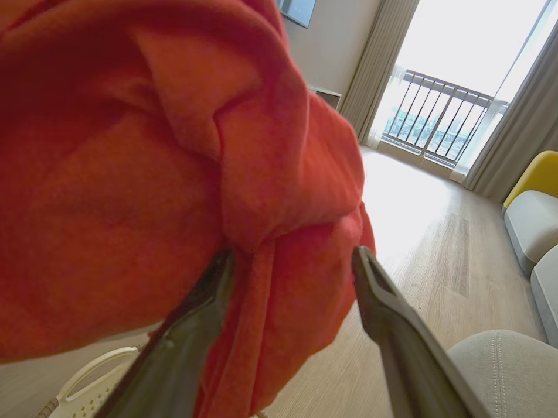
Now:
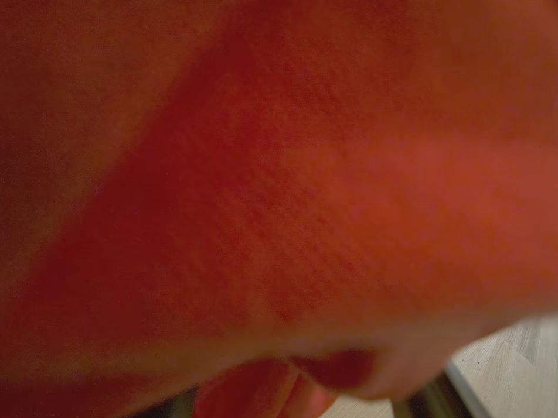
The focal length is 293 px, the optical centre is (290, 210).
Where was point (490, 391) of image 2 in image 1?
[434, 329]
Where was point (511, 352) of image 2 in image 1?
[447, 292]
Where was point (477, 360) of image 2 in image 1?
[420, 306]
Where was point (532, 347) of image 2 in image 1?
[464, 284]
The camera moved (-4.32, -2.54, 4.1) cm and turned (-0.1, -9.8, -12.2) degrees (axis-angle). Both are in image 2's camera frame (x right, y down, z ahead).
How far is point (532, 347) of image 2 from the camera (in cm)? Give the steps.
Same point in image 1: (464, 284)
Lens distortion: too large to triangulate
Estimated depth ≈ 106.3 cm
